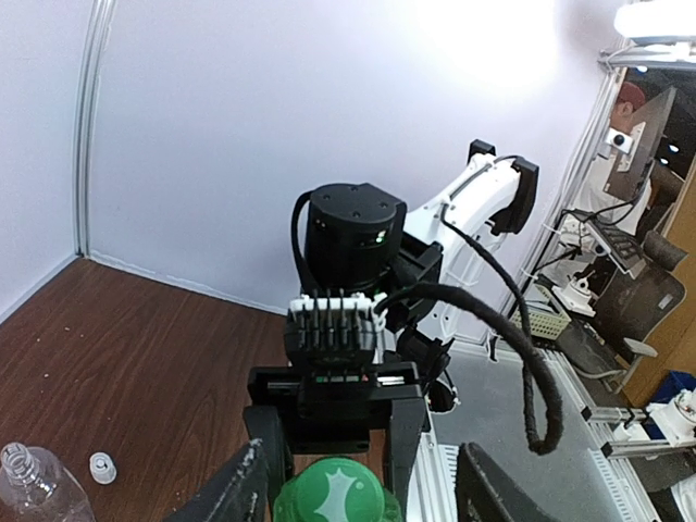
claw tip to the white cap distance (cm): 42
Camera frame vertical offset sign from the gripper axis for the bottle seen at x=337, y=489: down
